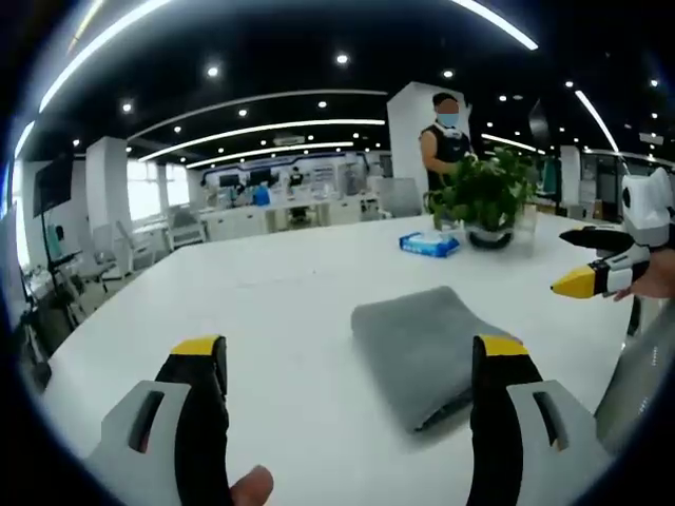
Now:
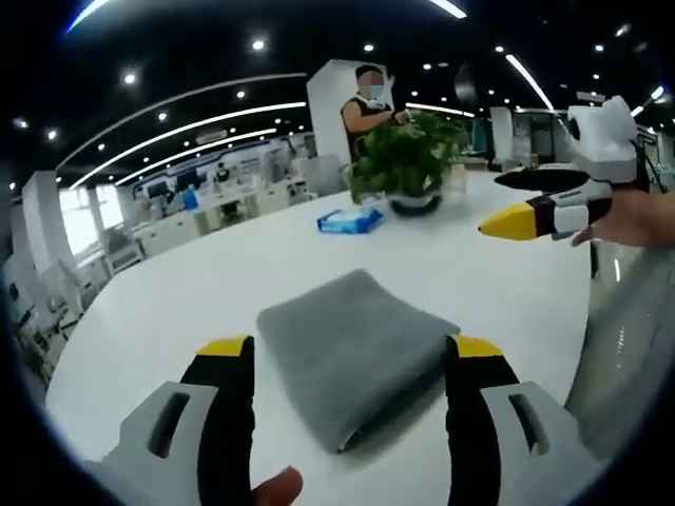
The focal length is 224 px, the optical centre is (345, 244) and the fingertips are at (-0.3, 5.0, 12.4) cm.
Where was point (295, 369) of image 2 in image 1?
[384, 359]
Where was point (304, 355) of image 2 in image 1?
[393, 349]
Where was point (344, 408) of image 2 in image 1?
[425, 394]
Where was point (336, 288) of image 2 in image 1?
[425, 298]
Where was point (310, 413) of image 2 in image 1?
[394, 396]
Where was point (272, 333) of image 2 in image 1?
[364, 327]
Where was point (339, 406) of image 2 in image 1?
[421, 392]
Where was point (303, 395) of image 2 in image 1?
[389, 381]
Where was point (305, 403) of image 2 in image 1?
[390, 387]
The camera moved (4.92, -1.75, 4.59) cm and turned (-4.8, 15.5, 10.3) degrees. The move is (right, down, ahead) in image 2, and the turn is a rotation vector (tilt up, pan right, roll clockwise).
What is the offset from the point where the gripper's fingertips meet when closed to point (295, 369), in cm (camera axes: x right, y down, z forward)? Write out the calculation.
In image 1: (384, 359)
Lens distortion: too large to triangulate
Estimated depth ≈ 18.0 cm
Right of the camera ≈ -4.6 cm
Down from the camera ≈ 11.6 cm
Offset = (right, down, depth) - fingertips = (-4.6, 11.6, 18.0) - (-0.3, 5.0, 12.4) = (-4.3, 6.6, 5.6) cm
Would the fingertips close on that exact spot? no
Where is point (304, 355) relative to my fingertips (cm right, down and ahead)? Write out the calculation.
In image 1: (393, 349)
Lens distortion: too large to triangulate
Estimated depth ≈ 19.3 cm
Right of the camera ≈ -4.0 cm
Down from the camera ≈ 10.7 cm
Offset = (right, down, depth) - fingertips = (-4.0, 10.7, 19.3) - (-0.3, 5.0, 12.4) = (-3.7, 5.7, 6.9) cm
Would the fingertips close on that exact spot? no
